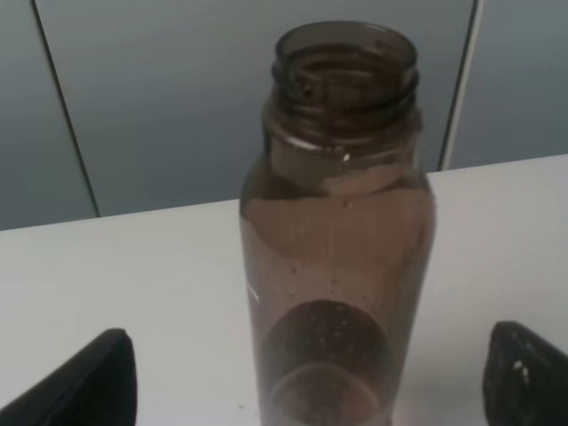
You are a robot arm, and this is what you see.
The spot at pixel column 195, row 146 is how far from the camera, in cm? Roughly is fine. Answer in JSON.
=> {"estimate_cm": 56}
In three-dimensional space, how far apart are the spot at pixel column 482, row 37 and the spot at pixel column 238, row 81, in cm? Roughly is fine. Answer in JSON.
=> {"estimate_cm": 25}
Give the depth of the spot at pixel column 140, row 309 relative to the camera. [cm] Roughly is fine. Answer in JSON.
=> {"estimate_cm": 31}
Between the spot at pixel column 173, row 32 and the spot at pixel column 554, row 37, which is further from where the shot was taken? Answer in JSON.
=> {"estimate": "spot at pixel column 554, row 37"}
